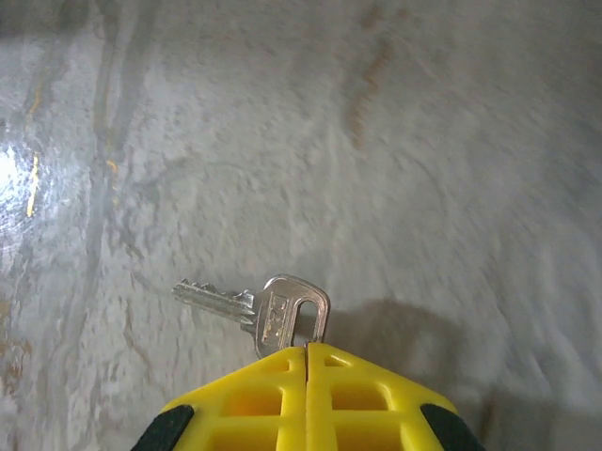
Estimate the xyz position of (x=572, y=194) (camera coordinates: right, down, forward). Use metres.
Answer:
(0.069, -0.008, 0.093)

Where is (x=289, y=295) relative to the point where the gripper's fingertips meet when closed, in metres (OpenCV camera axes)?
(-0.005, -0.015, 0.013)

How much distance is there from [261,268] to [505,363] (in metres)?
0.072

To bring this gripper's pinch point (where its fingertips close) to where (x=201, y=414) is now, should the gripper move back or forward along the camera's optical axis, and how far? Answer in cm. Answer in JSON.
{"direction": "back", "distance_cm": 3.1}

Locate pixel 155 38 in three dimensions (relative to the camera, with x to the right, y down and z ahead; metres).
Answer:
(-0.058, -0.074, 0.144)

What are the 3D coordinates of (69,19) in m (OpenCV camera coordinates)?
(-0.103, -0.091, 0.161)

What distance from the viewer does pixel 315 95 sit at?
0.391 ft

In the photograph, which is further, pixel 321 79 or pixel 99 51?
pixel 99 51

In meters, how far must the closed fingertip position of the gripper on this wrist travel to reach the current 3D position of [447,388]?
0.038

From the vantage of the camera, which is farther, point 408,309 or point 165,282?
point 165,282

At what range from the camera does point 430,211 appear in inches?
4.07

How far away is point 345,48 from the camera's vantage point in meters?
0.118

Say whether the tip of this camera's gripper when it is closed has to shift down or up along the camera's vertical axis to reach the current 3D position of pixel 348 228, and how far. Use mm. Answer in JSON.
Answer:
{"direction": "up", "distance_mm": 35}

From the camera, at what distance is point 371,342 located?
103mm

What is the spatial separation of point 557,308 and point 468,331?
0.071ft

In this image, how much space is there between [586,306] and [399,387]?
0.184 feet

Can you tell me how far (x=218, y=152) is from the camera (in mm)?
127

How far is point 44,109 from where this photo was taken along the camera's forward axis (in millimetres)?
158

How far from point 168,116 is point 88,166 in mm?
40

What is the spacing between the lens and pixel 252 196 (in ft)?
0.397

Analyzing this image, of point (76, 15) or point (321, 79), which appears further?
point (76, 15)

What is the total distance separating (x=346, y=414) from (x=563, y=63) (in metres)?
0.105

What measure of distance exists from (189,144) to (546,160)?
0.112 meters

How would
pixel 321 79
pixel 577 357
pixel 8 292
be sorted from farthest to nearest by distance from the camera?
pixel 8 292 → pixel 321 79 → pixel 577 357

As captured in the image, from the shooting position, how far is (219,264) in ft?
0.398

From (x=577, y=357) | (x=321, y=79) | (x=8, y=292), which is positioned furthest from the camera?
(x=8, y=292)

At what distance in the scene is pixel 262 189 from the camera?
12.0 centimetres
